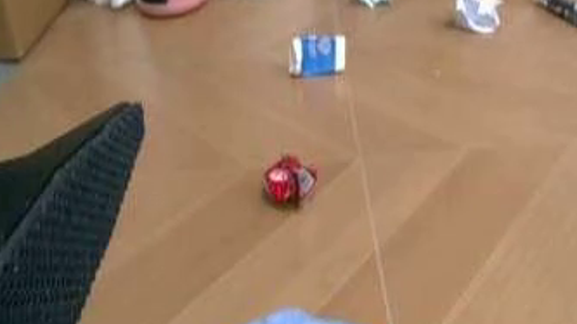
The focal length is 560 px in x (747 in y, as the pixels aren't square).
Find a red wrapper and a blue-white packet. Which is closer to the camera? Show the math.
Red wrapper: pixel (288, 182), depth ≈ 91.3 cm
Blue-white packet: pixel (317, 54), depth ≈ 125.3 cm
Compare the depths: 91.3 < 125.3
Closer: red wrapper
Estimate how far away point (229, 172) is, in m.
1.008
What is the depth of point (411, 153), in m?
1.030
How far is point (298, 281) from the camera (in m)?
0.808
